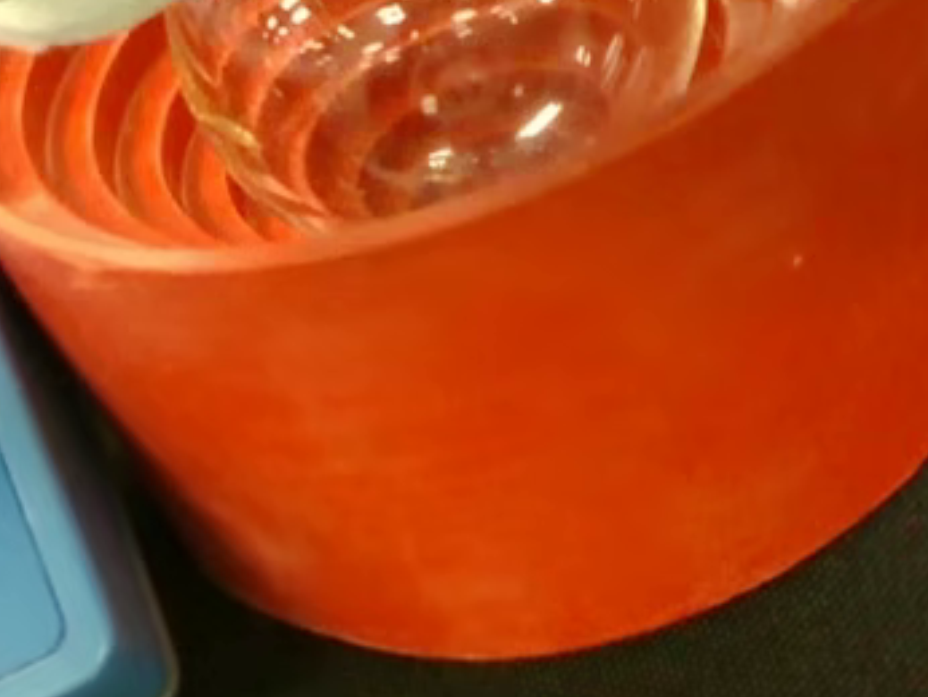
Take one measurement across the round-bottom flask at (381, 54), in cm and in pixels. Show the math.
Physical span ≈ 4.7 cm
Edge pixels: (172, 54), (696, 54)
Apparent span = 696 - 172 = 524 px
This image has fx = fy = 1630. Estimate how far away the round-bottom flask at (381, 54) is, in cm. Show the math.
Distance from the camera = focal length × physical span / apparent span = 1630 × 4.7 / 524 = 14.6 cm
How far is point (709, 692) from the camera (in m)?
0.141
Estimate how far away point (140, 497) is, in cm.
16.5
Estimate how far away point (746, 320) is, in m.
0.126
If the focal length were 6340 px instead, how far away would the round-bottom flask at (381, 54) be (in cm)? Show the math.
Distance from the camera = focal length × physical span / apparent span = 6340 × 4.7 / 524 = 56.9 cm
